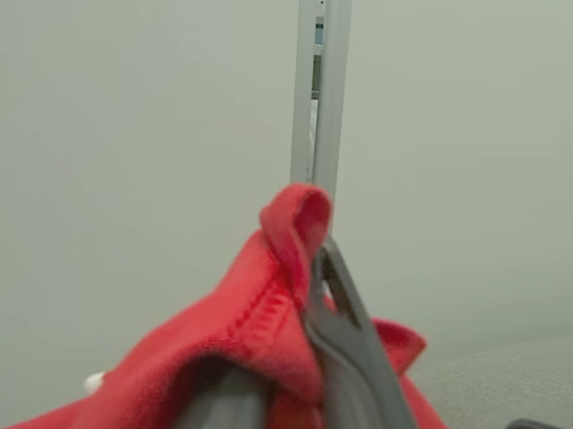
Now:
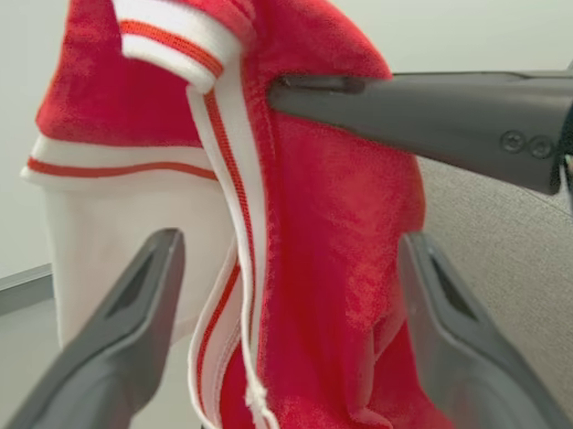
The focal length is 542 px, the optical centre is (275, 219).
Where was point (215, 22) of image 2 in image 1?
moved
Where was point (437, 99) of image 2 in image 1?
moved
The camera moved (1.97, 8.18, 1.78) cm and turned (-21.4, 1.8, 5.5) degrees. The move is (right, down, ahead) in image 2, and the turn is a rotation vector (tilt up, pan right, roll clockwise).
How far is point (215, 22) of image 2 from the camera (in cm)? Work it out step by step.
In image 1: it moved, so can't triangulate
Depth ≈ 11.9 cm
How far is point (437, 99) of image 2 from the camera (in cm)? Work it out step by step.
In image 1: it moved, so can't triangulate
Depth ≈ 13.2 cm
